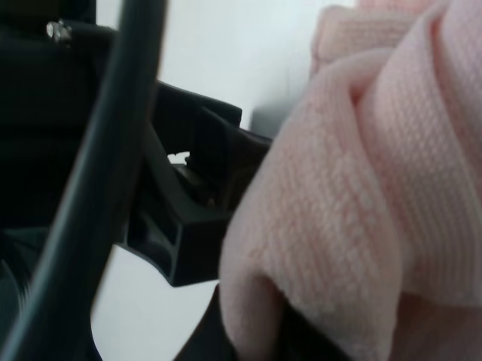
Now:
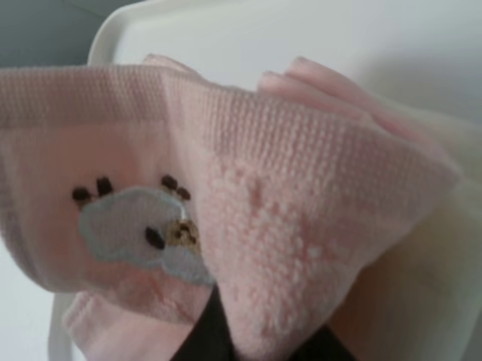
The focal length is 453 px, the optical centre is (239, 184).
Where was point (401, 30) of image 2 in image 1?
out of view
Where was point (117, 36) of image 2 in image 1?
out of view
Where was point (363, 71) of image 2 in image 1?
out of view
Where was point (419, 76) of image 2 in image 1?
out of view
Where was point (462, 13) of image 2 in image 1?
out of view
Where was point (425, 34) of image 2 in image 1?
out of view
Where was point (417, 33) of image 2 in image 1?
out of view
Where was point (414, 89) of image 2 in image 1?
out of view
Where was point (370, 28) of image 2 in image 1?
out of view
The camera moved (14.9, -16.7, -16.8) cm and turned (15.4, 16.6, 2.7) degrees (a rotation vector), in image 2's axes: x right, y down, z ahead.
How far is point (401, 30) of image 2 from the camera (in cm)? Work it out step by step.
Match in image 1: out of view, so can't triangulate
Estimated depth ≈ 19.9 cm
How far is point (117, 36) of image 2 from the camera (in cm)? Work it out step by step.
Match in image 1: out of view, so can't triangulate
Estimated depth ≈ 34.3 cm
